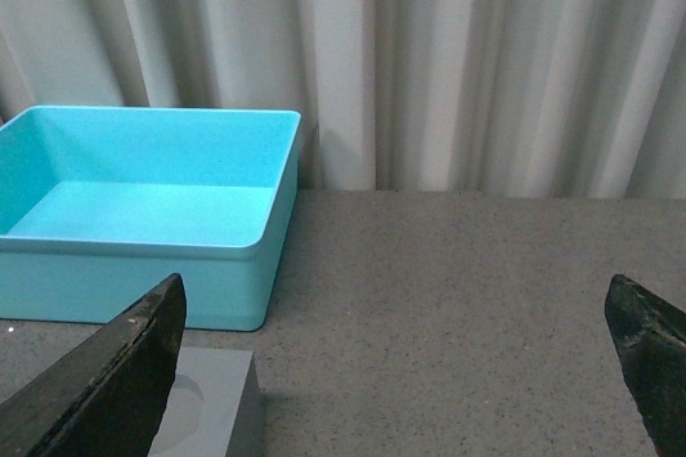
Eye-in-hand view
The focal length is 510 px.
Q: Distance from the end of the fingers to the round-recess cube located at (207,424), please. Roughly is fine.
A: 9 in
Q: Distance from the end of the fingers to the box located at (112,274), please. Roughly is fine.
A: 14 in
